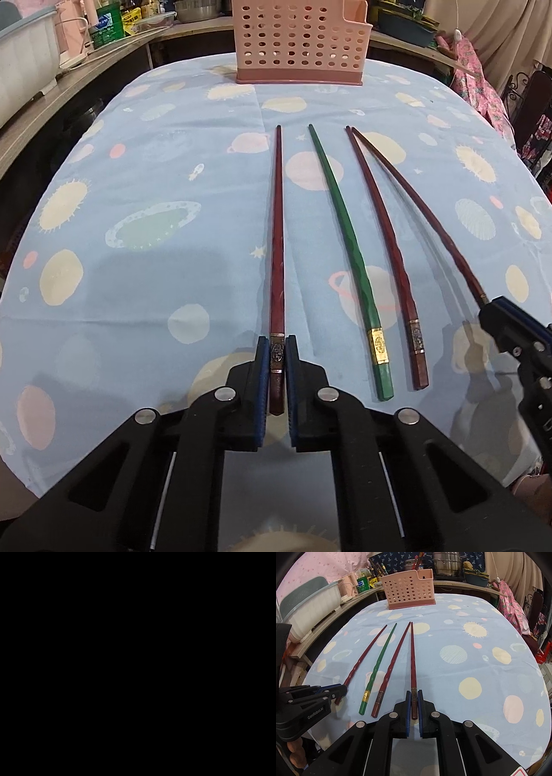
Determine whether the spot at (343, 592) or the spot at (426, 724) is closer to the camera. the spot at (426, 724)
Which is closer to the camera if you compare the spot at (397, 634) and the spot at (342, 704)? the spot at (342, 704)
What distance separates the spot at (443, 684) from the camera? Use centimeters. 14.7 cm
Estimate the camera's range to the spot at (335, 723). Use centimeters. 12.4 cm
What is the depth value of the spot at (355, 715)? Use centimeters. 13.4 cm
